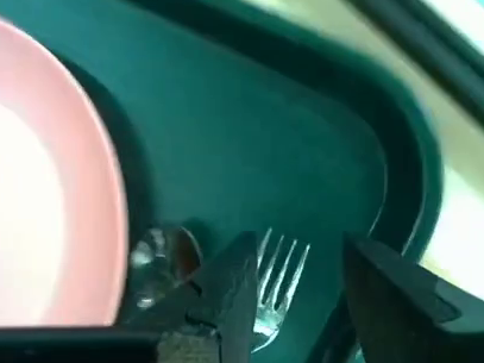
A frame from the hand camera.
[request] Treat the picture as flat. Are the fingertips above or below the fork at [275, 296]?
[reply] above
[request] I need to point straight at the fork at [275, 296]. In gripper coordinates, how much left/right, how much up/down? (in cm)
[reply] 0.7 centimetres left / 6.4 centimetres down
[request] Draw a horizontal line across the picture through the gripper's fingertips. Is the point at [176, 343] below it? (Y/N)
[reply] Y
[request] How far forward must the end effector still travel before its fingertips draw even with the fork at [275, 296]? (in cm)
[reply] 5.9 centimetres
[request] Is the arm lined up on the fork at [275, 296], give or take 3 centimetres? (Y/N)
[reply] N
